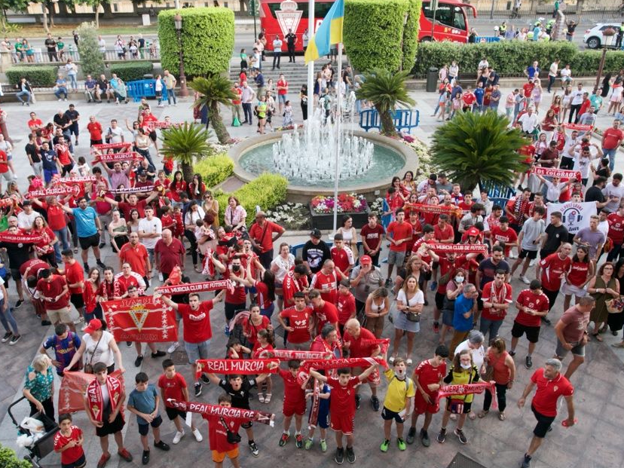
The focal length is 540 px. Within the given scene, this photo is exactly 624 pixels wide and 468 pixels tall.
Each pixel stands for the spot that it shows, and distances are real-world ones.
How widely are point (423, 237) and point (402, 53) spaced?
1696 centimetres

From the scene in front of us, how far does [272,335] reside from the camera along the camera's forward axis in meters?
6.96

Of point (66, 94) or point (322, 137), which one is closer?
point (322, 137)

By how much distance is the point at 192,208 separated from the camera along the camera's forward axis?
10.6m

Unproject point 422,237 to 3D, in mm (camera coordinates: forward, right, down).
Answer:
(9583, 1950, 67)

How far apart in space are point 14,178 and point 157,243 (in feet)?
28.4

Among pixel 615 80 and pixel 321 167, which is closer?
pixel 321 167

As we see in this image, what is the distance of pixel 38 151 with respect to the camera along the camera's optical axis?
14127mm

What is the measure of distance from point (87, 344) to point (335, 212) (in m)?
5.46

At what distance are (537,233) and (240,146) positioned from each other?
30.7ft

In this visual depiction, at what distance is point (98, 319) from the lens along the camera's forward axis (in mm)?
7085

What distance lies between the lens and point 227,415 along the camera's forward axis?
19.7 ft

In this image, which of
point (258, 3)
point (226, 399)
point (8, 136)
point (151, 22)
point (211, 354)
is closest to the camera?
point (226, 399)

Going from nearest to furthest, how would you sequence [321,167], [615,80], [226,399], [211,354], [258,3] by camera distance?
[226,399] < [211,354] < [321,167] < [615,80] < [258,3]

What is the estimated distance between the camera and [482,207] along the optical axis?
997 centimetres

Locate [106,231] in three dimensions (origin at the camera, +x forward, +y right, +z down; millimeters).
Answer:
(12503, -4800, -52)

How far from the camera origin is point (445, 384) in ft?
22.0

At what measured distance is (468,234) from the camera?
9.39 metres

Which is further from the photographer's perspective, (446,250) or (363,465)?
(446,250)

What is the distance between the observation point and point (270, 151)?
17.1 m

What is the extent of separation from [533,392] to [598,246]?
3309mm

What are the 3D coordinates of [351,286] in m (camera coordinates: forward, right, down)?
(8.48, 0.62, 0.83)

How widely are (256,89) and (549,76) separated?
14572mm
